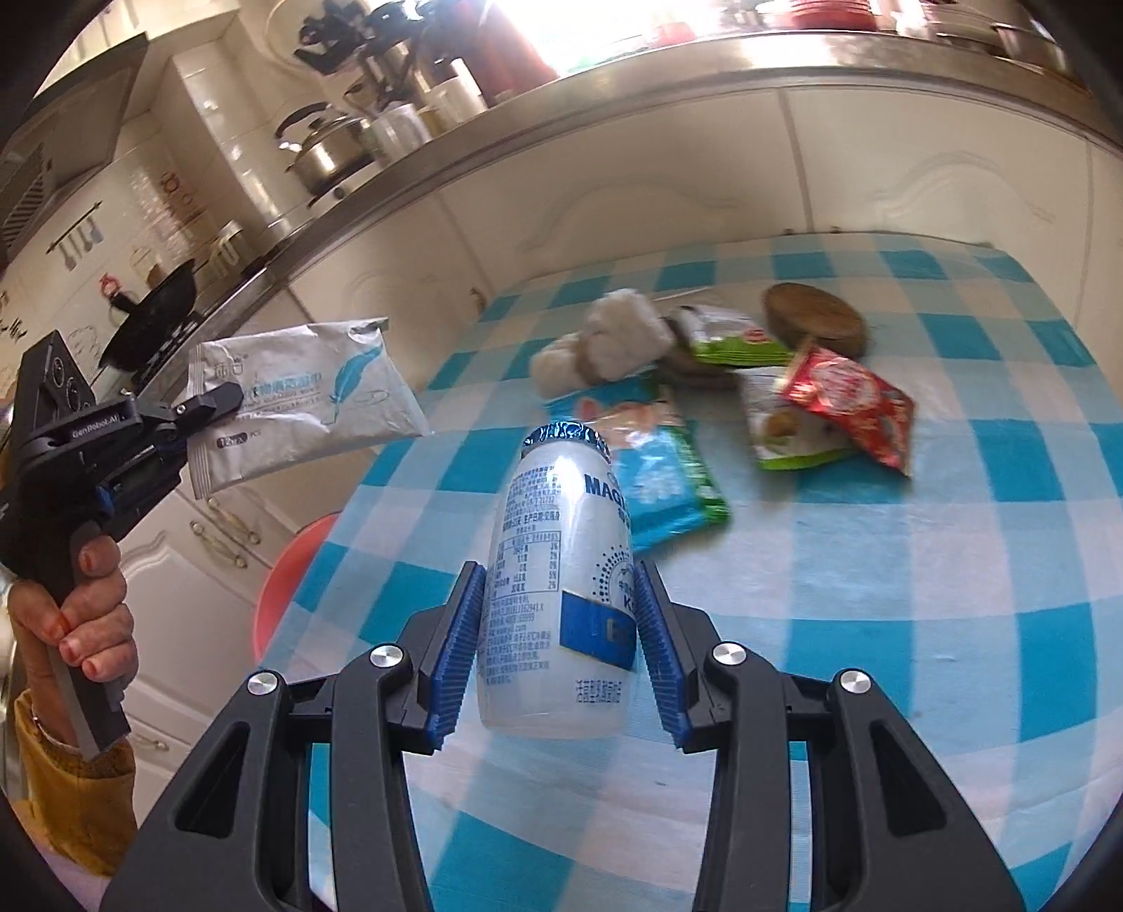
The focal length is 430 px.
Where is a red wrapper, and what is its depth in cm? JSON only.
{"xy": [828, 384], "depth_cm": 17.9}
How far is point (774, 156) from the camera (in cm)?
29.6
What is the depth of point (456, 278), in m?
0.541
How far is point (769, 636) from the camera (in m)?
0.147
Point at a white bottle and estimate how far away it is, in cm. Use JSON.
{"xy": [559, 621], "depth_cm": 9.3}
